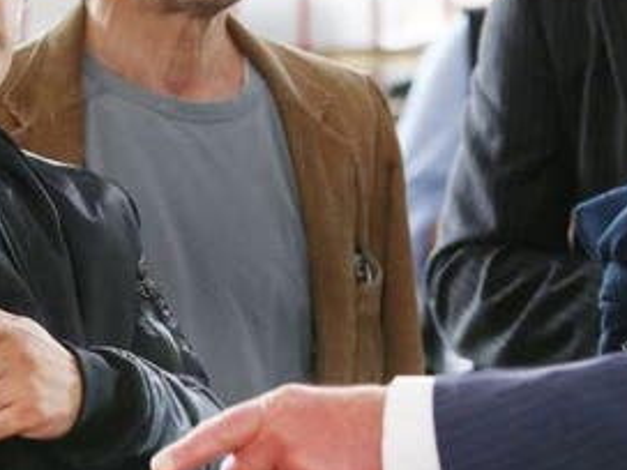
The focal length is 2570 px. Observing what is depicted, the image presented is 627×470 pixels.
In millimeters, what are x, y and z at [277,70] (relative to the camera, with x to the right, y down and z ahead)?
(-49, -226, 3521)

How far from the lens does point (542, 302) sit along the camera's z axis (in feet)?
10.4

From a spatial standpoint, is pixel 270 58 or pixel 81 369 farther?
pixel 270 58

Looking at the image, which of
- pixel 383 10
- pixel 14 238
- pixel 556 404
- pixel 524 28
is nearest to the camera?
pixel 556 404

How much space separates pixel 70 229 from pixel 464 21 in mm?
2192

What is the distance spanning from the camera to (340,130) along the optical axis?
345 cm

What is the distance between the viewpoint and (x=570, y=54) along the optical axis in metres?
3.27

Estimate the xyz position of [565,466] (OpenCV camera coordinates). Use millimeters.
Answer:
(204, 187, 2086)

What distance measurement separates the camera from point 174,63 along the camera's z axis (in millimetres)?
3454

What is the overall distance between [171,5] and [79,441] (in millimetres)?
1148

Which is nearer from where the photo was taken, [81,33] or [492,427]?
[492,427]

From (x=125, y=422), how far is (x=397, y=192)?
1166 millimetres

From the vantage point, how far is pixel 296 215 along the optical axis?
3.39 metres

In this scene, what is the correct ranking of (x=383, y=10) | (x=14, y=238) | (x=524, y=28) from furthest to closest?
(x=383, y=10) > (x=524, y=28) > (x=14, y=238)

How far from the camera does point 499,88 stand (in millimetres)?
3306

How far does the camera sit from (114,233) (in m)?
2.65

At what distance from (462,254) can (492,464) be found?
1.25 m

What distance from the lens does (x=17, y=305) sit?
8.17ft

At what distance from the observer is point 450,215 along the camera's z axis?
3.38m

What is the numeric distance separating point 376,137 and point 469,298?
34 centimetres

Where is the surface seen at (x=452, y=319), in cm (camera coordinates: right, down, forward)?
(18, 11, 331)

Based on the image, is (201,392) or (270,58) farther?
(270,58)

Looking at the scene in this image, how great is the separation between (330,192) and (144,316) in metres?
0.74
